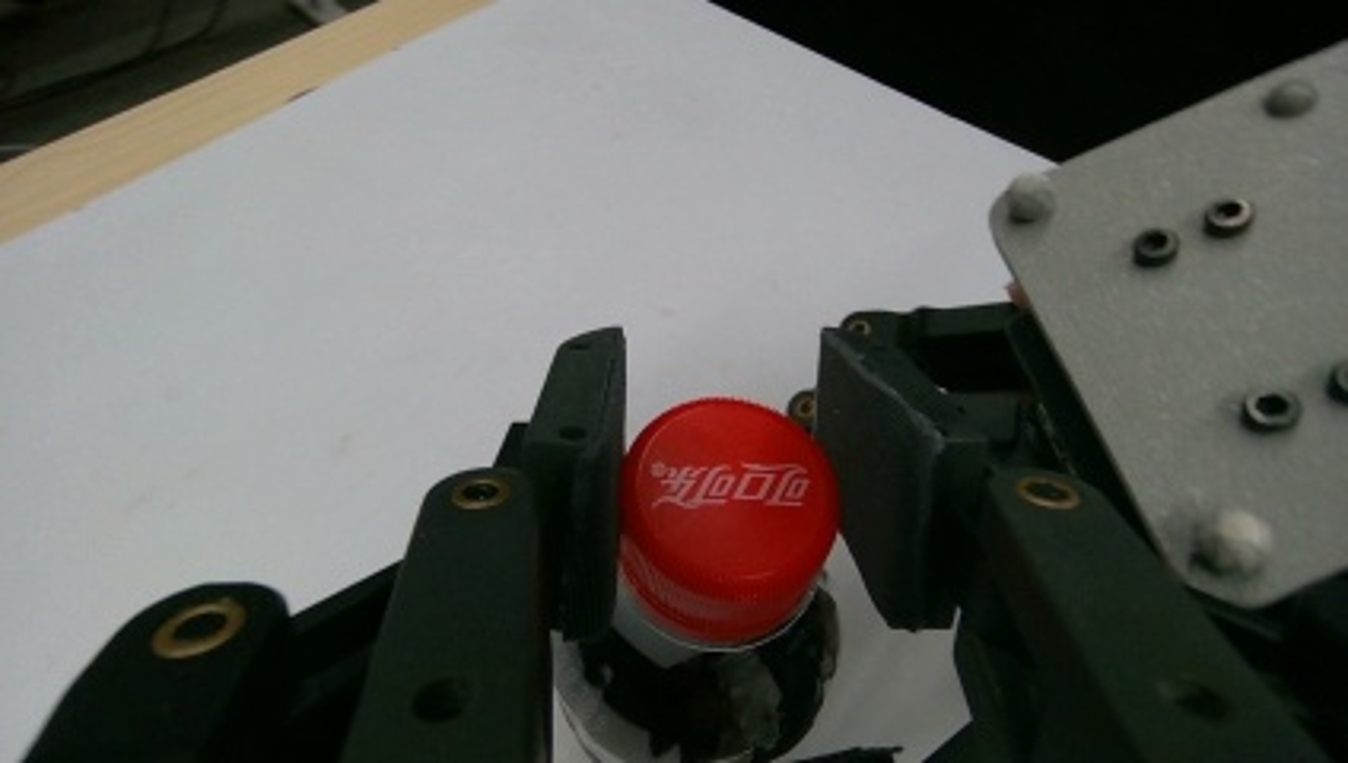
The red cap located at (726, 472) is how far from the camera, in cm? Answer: Roughly 9.0 centimeters.
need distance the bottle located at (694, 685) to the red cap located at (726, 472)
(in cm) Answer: About 4.2 centimeters, straight-line.
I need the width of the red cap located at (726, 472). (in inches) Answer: Best guess: 1.1 inches.
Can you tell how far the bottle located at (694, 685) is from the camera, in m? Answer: I'd say 0.110 meters.
